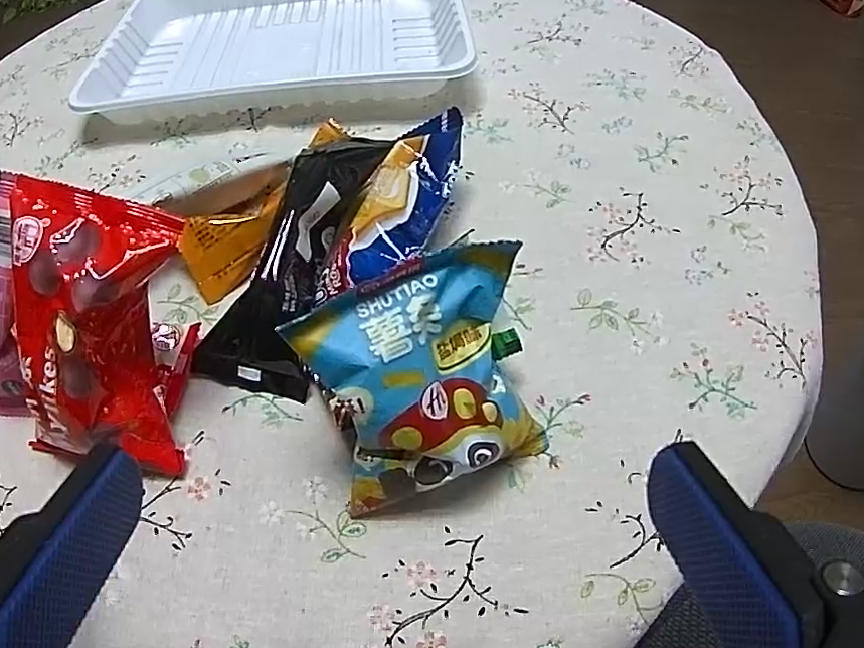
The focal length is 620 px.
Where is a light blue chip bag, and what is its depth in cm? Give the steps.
Location: (426, 379)
Edge pixels: (396, 273), (472, 472)
Apparent span = √((472 - 396)² + (472 - 273)²) = 213 px
Physical span ≈ 7.0 cm
Distance = focal length × physical span / apparent span = 620 × 7.0 / 213 = 20.4 cm
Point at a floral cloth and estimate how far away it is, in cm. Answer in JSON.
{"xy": [643, 218], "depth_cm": 31.3}
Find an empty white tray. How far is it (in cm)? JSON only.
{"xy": [281, 42], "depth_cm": 44.5}
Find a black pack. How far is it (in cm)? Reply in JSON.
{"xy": [306, 249], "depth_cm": 26.6}
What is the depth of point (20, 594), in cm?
6.2
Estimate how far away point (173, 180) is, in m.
0.35
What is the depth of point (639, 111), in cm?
37.7
